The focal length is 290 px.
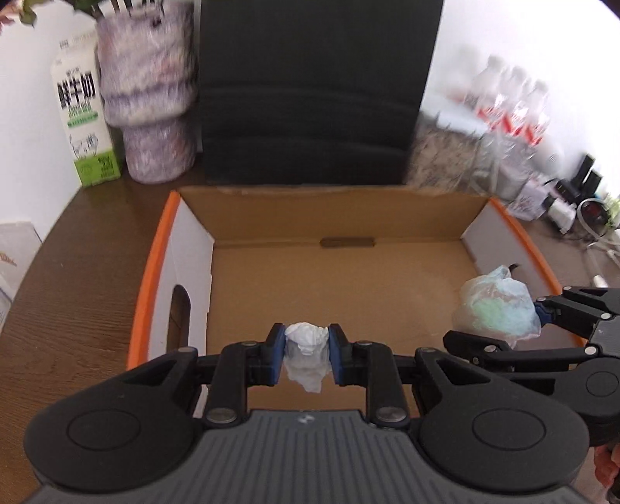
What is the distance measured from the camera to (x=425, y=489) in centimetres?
3.5

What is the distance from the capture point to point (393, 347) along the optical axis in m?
0.23

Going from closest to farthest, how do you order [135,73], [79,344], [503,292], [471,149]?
[503,292] < [79,344] < [135,73] < [471,149]

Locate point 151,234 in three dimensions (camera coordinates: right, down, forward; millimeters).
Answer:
(-173, -28, 288)

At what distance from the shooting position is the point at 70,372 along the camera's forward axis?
0.565ft

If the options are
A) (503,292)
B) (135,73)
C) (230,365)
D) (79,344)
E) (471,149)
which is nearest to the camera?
(230,365)

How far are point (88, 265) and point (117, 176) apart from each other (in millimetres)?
176

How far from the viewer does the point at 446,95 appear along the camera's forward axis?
1.243ft

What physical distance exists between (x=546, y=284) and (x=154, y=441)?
0.993 feet

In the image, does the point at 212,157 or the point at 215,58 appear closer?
the point at 215,58

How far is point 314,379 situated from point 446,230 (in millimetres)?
256

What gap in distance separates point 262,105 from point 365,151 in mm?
137

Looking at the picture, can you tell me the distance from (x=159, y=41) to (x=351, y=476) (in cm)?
36.2

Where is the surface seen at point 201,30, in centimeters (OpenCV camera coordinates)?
(-11.0, -23.9, 21.5)

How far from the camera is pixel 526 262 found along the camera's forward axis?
0.752 feet

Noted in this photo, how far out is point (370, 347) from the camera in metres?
0.10

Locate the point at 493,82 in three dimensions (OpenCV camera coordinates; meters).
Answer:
(0.288, -0.274, 0.315)

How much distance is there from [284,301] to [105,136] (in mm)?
340

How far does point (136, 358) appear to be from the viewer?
12.7cm

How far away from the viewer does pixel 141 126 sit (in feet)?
0.94

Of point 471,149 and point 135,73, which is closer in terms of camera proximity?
point 135,73

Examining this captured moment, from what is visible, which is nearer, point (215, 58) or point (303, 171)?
point (215, 58)

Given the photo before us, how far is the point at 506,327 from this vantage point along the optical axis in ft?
0.47
